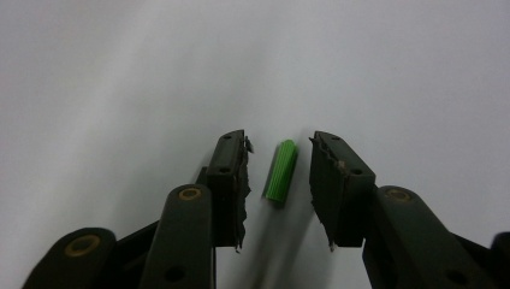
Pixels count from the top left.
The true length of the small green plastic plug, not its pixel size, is 1.0 in.
